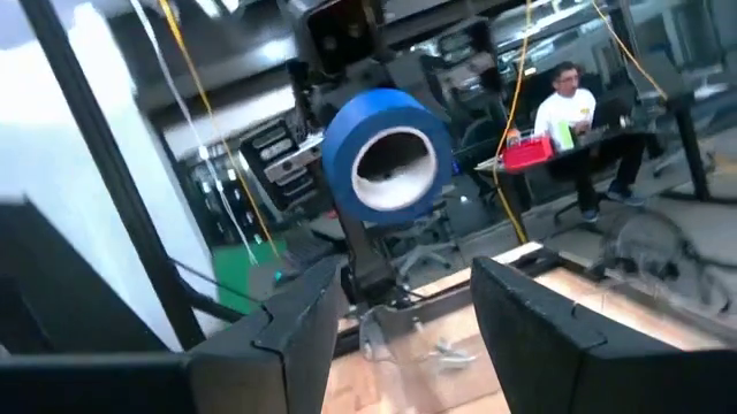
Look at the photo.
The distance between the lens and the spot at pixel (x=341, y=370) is 0.687 meters.
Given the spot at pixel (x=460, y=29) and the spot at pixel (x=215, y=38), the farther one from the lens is the spot at pixel (x=215, y=38).
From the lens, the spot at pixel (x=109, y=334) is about 2.569 meters away.
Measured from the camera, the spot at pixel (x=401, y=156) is 0.191 meters away.
